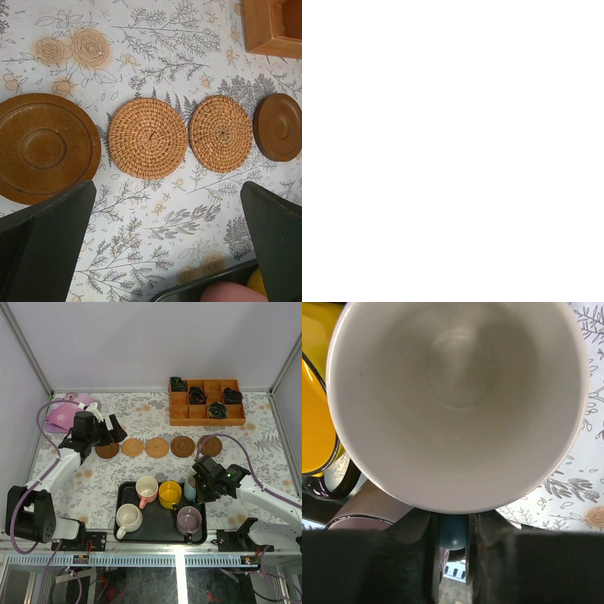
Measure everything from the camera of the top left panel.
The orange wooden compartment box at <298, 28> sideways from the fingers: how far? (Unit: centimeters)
Close to 20.1 centimeters right.
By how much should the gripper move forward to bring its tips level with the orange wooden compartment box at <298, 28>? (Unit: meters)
0.315 meters along the approach axis.
